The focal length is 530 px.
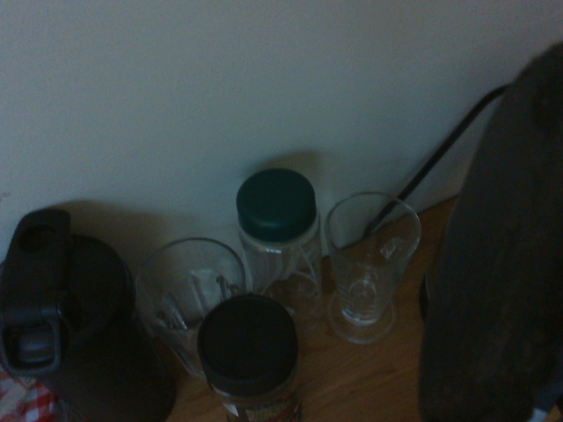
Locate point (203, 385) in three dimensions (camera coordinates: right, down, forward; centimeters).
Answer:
(-7.4, 16.9, 50.6)

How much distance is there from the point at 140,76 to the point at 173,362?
298 mm

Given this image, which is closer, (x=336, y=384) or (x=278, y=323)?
(x=278, y=323)

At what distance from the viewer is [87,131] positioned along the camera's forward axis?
346mm

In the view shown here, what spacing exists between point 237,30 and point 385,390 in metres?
0.34

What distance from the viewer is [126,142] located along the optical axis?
0.37m

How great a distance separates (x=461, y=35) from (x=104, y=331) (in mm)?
355

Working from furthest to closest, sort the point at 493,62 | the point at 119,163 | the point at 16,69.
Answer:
the point at 493,62, the point at 119,163, the point at 16,69

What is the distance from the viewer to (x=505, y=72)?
0.51 metres

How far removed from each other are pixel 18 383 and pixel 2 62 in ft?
0.89

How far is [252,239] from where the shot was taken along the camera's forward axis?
400mm

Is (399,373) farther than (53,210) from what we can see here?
Yes

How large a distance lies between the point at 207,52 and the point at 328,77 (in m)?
0.11

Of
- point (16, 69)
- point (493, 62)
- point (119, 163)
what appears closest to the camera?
point (16, 69)

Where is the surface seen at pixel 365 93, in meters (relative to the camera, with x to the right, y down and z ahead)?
(0.068, -0.093, 0.441)

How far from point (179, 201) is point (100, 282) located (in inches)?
4.29

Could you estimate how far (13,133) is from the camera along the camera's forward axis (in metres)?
0.32

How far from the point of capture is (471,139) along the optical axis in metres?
0.56

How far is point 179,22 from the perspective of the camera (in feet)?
1.05

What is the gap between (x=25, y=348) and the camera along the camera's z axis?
0.30 m

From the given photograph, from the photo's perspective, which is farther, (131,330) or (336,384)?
(336,384)

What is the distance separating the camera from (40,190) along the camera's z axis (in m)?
0.36

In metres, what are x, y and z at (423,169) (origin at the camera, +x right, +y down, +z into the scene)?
(0.145, -0.038, 0.552)
